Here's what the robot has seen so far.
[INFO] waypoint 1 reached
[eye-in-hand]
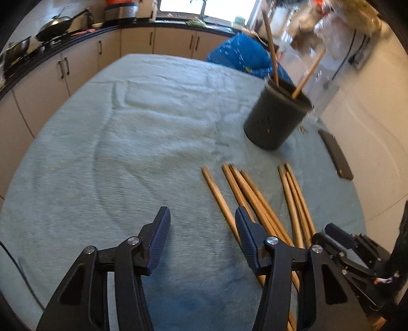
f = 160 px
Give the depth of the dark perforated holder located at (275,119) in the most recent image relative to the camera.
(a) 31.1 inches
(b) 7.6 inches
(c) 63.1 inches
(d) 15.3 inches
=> (b)
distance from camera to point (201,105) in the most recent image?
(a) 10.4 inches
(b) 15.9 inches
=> (a)
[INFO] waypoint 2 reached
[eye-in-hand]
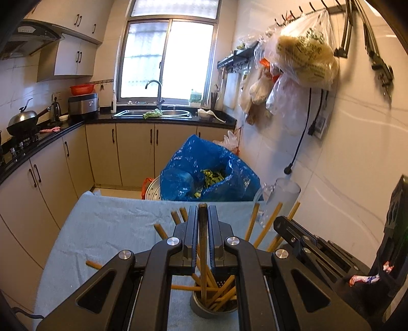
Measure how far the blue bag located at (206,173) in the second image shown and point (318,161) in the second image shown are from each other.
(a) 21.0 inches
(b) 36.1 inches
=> (a)
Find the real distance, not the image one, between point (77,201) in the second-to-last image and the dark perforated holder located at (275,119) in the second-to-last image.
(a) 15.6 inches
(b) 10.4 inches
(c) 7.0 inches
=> (b)
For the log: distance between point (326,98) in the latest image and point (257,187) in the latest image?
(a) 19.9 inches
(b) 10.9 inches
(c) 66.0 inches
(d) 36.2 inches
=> (a)
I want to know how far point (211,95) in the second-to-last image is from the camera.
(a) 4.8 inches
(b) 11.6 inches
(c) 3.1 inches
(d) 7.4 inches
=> (b)
